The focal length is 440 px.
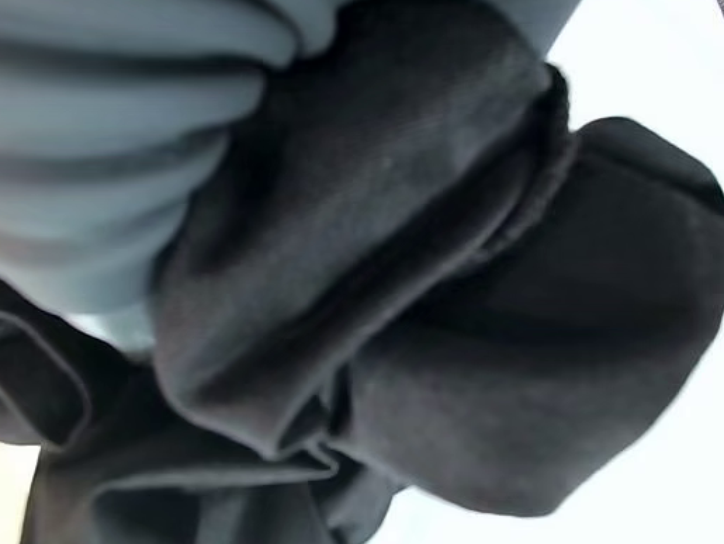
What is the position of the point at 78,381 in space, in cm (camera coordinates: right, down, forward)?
(-5.4, 2.1, 8.0)

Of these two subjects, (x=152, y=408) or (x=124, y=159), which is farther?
(x=152, y=408)

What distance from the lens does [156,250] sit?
0.07 metres

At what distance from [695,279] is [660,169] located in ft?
0.07

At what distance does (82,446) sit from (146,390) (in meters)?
0.01

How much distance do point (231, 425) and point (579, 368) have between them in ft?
0.17

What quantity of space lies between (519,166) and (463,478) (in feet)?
0.16

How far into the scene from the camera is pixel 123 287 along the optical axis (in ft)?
0.22

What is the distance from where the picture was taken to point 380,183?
62 mm

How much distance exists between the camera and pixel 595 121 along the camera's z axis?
0.08 meters

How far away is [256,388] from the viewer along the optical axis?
66mm

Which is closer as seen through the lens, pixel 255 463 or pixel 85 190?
pixel 85 190

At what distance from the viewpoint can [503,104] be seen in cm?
6.5

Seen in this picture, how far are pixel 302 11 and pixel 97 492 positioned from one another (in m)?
0.08

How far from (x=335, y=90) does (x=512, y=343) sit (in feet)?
0.15

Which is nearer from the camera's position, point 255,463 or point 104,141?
point 104,141

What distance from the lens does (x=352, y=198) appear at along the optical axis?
62 mm

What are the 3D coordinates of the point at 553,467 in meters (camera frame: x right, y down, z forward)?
(0.029, 0.030, 0.070)

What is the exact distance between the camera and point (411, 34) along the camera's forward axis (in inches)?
2.47

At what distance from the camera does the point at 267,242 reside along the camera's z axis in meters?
0.06

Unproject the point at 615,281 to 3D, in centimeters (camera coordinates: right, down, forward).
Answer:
(3.9, 0.2, 7.2)
